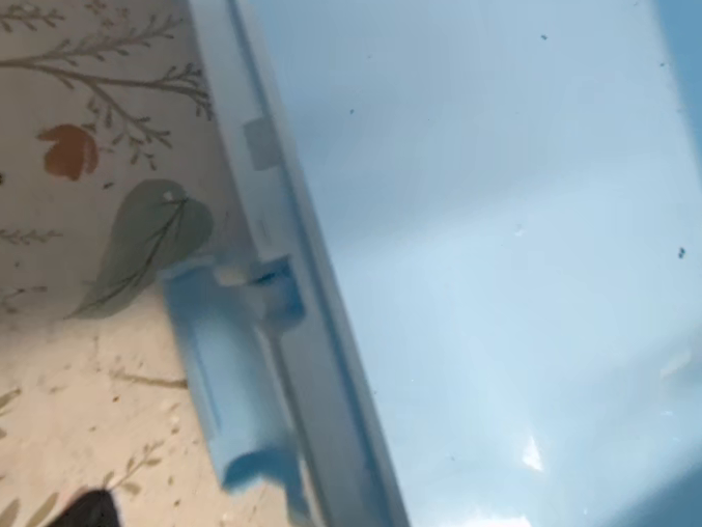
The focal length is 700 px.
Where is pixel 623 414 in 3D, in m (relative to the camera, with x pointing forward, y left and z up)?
(0.210, -0.083, -0.041)

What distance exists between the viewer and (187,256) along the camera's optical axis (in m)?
0.17

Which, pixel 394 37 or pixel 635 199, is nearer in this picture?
pixel 394 37

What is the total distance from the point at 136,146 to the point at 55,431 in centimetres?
5.8

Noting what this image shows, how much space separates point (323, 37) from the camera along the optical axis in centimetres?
17.6

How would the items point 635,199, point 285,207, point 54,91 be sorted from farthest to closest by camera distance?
point 635,199
point 54,91
point 285,207

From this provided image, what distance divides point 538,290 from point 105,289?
0.365 feet

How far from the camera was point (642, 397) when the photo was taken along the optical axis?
212mm

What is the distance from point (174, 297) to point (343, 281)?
3.9 centimetres

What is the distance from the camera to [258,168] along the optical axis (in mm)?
105

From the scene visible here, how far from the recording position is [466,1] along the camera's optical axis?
18.5 centimetres

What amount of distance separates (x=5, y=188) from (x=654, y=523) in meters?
0.19

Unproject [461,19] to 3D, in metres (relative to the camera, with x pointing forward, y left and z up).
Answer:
(0.185, -0.031, 0.064)

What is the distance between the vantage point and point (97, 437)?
171 millimetres

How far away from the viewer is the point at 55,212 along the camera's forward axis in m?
0.16

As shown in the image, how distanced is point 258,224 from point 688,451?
6.82 inches

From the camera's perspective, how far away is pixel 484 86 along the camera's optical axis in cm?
18.9

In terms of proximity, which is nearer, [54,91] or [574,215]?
[54,91]

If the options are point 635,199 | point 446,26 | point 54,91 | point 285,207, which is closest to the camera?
point 285,207

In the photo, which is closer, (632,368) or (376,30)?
(376,30)

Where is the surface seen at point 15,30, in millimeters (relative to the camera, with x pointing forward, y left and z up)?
(159, 72, 48)

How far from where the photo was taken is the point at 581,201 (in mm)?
201

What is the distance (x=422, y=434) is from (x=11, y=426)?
0.09 metres
